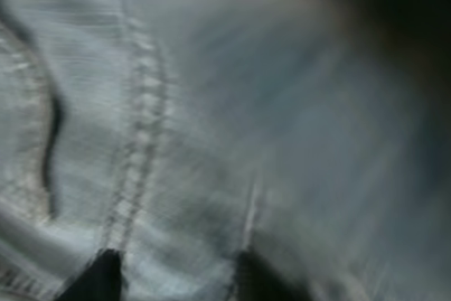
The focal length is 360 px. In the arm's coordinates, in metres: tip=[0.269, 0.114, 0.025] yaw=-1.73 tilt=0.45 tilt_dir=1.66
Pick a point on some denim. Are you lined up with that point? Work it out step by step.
Denim: pixel (109, 91)
Going straight down, the gripper lands at: (220, 193)
Gap right in the image ≈ -0.048 m
Gap up in the image ≈ 0.024 m
Image right, in the arm's axes = (cos(yaw), sin(yaw)) = (cos(-1.73), sin(-1.73)) = (-0.159, -0.987)
Image up, in the arm's axes = (-sin(yaw), cos(yaw)) = (0.987, -0.159)
Move = gap right × image right + gap up × image up = -0.048 × (-0.159, -0.987) + 0.024 × (0.987, -0.159) = (0.031, 0.044) m
Goal = tip + move = (0.269, 0.114) + (0.031, 0.044) = (0.300, 0.158) m
Length of the move = √(0.031² + 0.044²) = 0.054 m
Lined up (within 0.02 m)? 0.054 ≥ 0.02, so no
